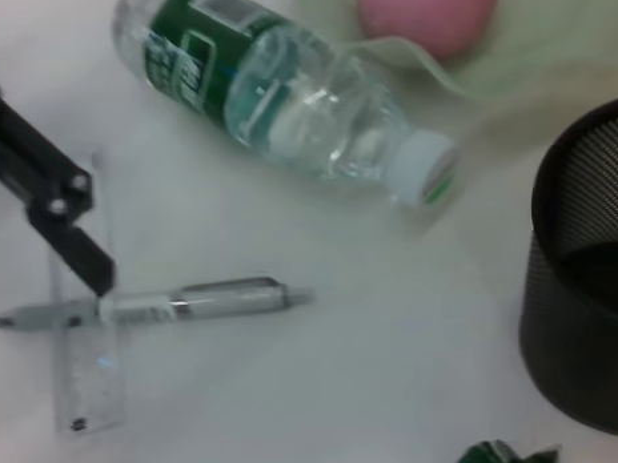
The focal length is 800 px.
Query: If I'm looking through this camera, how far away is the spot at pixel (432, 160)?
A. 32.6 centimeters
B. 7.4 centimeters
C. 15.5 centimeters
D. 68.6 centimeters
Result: A. 32.6 centimeters
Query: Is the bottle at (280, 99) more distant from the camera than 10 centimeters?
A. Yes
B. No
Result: A. Yes
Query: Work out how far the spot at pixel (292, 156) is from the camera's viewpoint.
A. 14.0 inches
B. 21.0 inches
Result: A. 14.0 inches
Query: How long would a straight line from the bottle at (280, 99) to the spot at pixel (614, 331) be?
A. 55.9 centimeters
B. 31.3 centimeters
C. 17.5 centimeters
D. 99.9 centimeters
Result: C. 17.5 centimeters
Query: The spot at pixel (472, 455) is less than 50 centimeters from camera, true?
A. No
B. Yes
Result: B. Yes
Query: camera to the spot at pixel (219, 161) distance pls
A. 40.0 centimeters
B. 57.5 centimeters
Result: A. 40.0 centimeters
